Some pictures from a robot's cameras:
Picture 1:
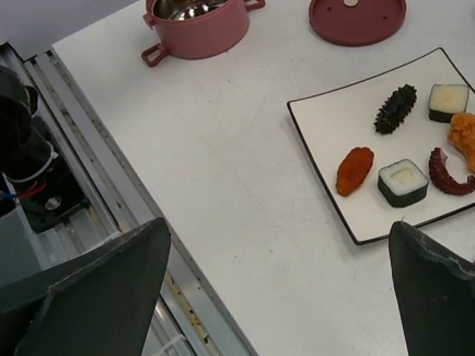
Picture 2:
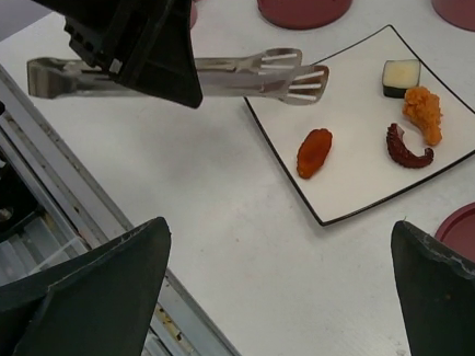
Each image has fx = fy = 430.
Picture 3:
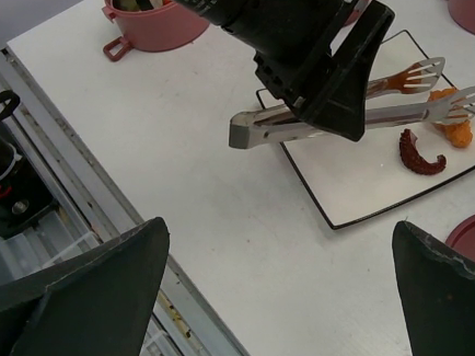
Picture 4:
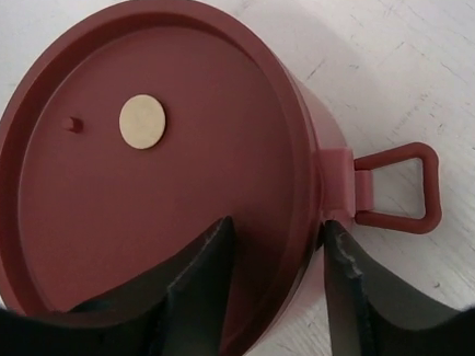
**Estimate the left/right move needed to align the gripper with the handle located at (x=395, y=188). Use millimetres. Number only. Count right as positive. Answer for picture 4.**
51

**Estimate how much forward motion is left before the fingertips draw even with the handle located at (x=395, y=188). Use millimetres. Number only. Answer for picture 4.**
41

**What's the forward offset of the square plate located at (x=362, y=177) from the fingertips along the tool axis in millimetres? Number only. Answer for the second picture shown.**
210

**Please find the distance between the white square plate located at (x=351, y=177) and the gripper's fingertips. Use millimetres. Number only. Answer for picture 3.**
322

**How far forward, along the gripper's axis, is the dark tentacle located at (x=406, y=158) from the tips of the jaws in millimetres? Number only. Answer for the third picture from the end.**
221

